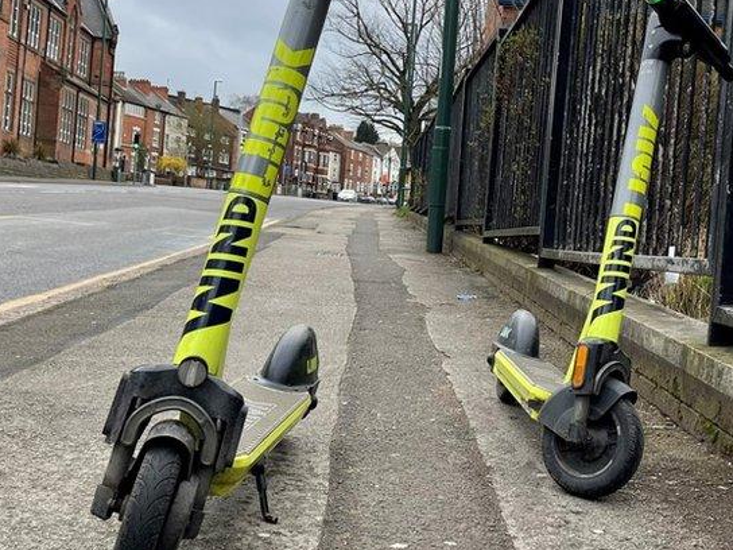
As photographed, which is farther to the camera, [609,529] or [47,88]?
[47,88]

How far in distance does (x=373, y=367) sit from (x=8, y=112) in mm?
54005

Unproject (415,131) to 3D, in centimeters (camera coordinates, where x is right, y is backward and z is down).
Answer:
(196, -3810, -570)

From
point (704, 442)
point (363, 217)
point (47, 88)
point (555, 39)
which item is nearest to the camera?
point (704, 442)

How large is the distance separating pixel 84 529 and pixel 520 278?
4.90 meters

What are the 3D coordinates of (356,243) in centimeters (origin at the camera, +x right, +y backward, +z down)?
(-14, -1357, -45)

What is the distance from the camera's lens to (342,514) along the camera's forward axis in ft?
8.23

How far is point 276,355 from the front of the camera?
2924mm

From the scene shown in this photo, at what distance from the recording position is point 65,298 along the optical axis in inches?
248

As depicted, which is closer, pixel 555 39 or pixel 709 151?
pixel 709 151

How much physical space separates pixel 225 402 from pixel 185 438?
0.12m

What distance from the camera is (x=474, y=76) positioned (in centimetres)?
1193

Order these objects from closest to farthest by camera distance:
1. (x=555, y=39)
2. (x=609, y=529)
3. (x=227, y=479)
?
(x=227, y=479) < (x=609, y=529) < (x=555, y=39)

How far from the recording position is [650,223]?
4765 mm

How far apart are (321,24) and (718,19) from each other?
2.05 m

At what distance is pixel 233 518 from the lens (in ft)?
7.86

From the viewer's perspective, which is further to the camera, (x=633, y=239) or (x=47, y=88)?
(x=47, y=88)

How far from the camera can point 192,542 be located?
2211 millimetres

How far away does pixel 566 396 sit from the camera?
8.71 ft

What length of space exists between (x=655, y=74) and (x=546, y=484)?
1271 mm

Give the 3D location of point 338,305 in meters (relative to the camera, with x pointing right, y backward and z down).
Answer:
(-0.19, -6.57, 0.20)

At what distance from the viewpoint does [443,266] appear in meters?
10.4

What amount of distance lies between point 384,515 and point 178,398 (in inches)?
32.8
